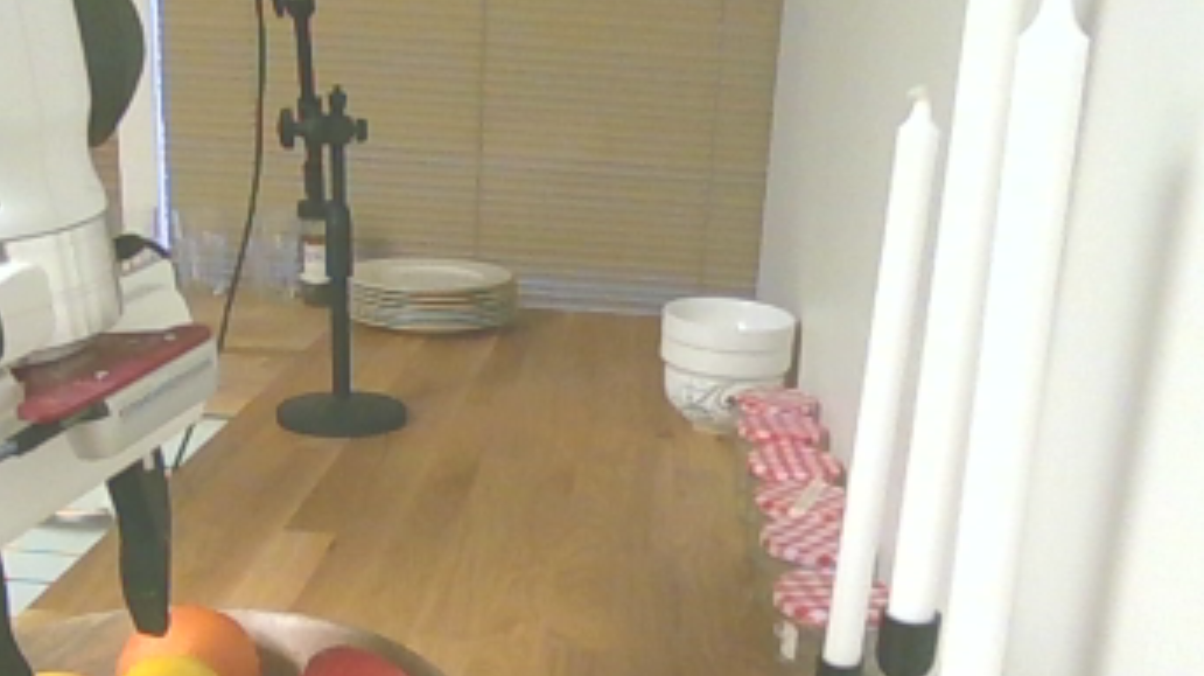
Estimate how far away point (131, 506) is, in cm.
64.6
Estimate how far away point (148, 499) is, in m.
0.653
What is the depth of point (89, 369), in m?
0.596
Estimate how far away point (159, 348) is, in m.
0.637
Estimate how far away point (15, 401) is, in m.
0.559
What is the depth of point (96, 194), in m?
0.548
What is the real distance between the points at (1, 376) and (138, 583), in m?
0.162
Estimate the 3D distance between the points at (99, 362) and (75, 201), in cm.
8.8
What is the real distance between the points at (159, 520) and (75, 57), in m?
0.227
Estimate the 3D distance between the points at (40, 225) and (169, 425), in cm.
14.5
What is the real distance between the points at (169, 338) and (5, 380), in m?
0.114
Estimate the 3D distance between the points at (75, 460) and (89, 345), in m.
0.053
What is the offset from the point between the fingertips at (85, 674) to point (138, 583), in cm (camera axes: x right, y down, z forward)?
1.9, -4.1, 2.0
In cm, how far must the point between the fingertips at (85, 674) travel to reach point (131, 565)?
5.5
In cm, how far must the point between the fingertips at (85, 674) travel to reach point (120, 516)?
7.5
